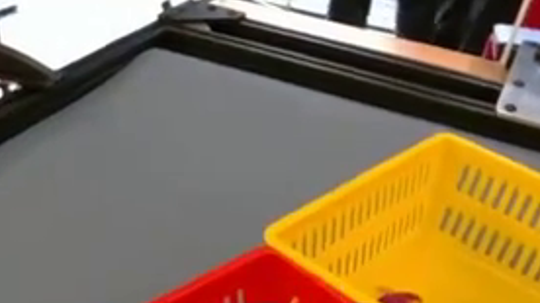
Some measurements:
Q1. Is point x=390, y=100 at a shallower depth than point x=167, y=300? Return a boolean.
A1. False

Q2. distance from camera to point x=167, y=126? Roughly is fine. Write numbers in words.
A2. Four hundred forty millimetres.

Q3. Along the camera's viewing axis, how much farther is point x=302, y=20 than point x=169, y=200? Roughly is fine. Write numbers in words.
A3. Two hundred seventy-five millimetres.

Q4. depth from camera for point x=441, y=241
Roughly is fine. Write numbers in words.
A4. Three hundred fifty-five millimetres.

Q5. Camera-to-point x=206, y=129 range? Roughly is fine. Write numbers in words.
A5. Four hundred forty millimetres.

